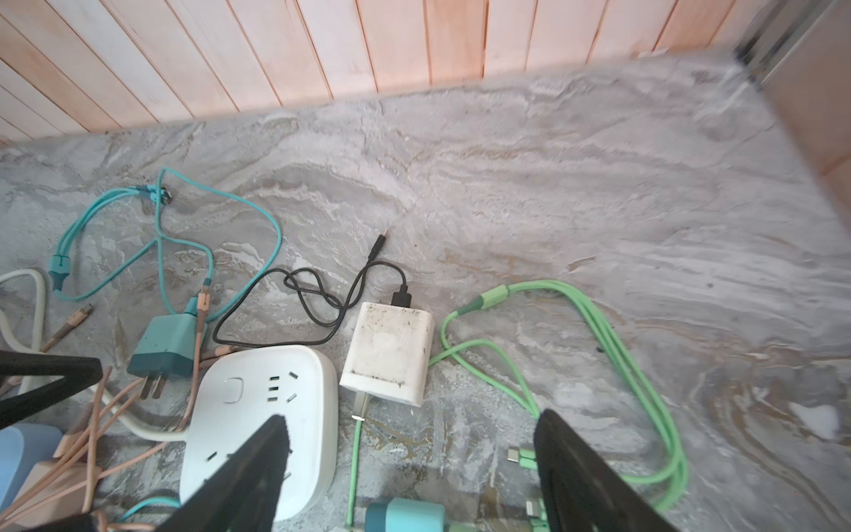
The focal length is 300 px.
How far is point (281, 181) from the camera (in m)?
0.33
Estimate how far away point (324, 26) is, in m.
0.34
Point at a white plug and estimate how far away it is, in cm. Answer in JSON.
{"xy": [389, 353], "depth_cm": 19.9}
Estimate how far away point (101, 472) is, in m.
0.21
